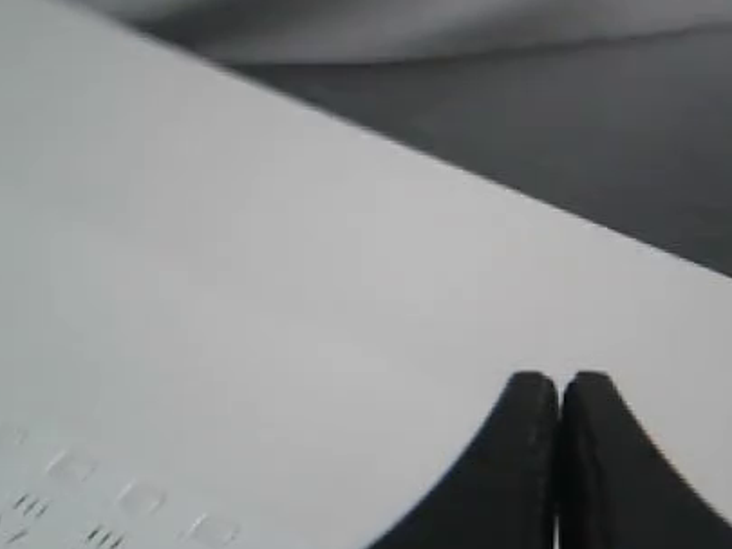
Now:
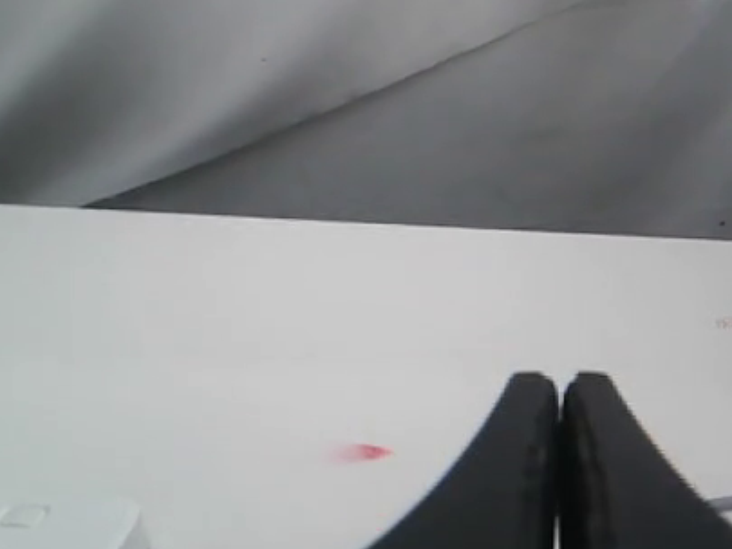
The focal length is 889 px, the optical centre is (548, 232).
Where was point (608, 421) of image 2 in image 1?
on the gripper
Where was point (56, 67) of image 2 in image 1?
out of view
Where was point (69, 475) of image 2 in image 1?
[258, 456]
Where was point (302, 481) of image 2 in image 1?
hidden
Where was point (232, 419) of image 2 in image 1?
[402, 436]
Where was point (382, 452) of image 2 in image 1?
hidden
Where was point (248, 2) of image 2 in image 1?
out of view
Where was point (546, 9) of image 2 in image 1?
out of view
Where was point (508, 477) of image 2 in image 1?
on the gripper
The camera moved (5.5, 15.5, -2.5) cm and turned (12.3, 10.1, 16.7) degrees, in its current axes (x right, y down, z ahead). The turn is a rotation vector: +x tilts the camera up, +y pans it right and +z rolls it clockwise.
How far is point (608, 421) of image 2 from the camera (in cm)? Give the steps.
Match in image 1: it moves with the camera, so can't triangulate
Depth by eye ≈ 10.1 cm
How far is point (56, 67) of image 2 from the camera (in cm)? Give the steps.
Match in image 1: out of view, so can't triangulate
Depth by eye ≈ 90.5 cm
